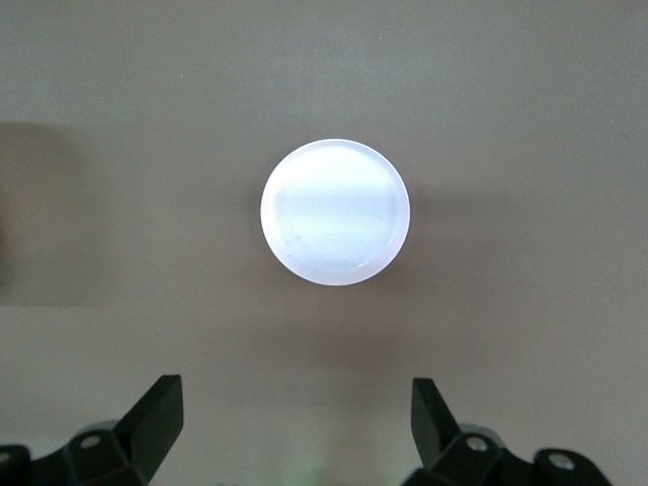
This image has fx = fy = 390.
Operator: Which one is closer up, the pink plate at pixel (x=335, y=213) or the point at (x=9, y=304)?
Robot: The pink plate at pixel (x=335, y=213)
